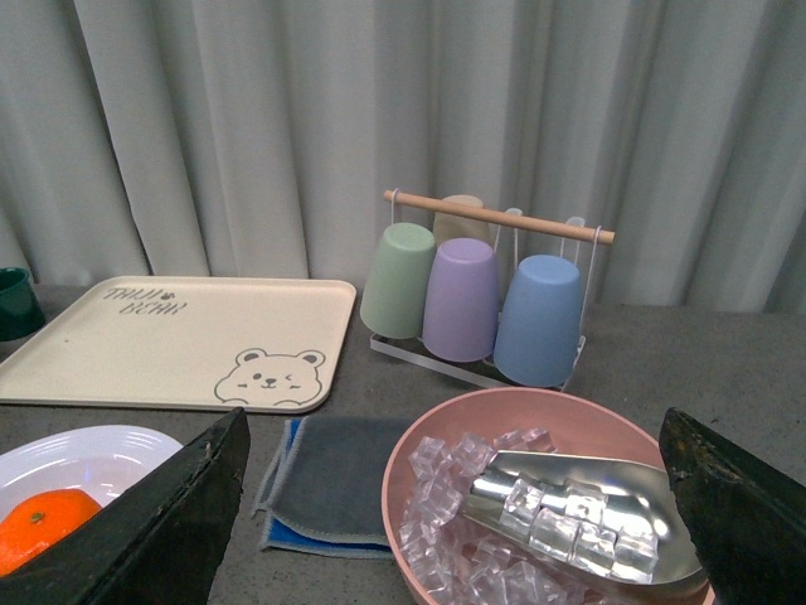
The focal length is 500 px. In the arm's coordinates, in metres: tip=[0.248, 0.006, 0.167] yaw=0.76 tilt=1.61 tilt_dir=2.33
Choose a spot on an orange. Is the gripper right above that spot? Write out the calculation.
Orange: at (44, 524)
Going straight down, the gripper lands: below the picture
Gap right in the picture ≈ -0.258 m
Gap up in the picture ≈ 0.150 m
Picture right, in the arm's axes = (cos(yaw), sin(yaw)) = (cos(0.76), sin(0.76)) = (0.725, 0.689)
Picture up, in the arm's axes = (-sin(yaw), cos(yaw)) = (-0.689, 0.725)
Move = gap right × picture right + gap up × picture up = -0.258 × (0.725, 0.689) + 0.150 × (-0.689, 0.725) = (-0.290, -0.069) m
Goal = tip + move = (0.248, 0.006) + (-0.290, -0.069) = (-0.042, -0.063) m
Length of the move = √((-0.290)² + (-0.069)²) = 0.298 m
Lined up (within 0.02 m)? 0.298 ≥ 0.02, so no
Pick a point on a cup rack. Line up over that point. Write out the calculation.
Cup rack: at (504, 218)
Going straight down, the gripper lands: below the picture
Gap right in the picture ≈ 0.090 m
Gap up in the picture ≈ 0.417 m
Picture right, in the arm's axes = (cos(yaw), sin(yaw)) = (cos(0.76), sin(0.76)) = (0.725, 0.689)
Picture up, in the arm's axes = (-sin(yaw), cos(yaw)) = (-0.689, 0.725)
Move = gap right × picture right + gap up × picture up = 0.090 × (0.725, 0.689) + 0.417 × (-0.689, 0.725) = (-0.222, 0.364) m
Goal = tip + move = (0.248, 0.006) + (-0.222, 0.364) = (0.026, 0.370) m
Length of the move = √((-0.222)² + 0.364²) = 0.426 m
Already lined up (within 0.02 m)? 0.426 ≥ 0.02, so no
